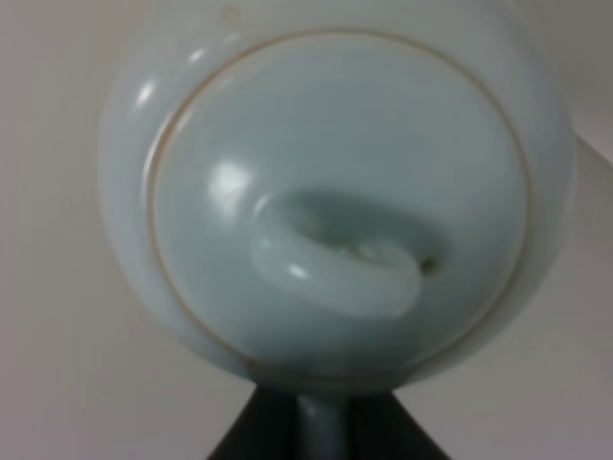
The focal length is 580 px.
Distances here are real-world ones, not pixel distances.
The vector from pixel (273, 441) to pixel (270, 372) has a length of 2.1cm.
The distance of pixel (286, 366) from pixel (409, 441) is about 3.0cm.
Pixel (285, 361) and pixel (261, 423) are 2.0cm apart.
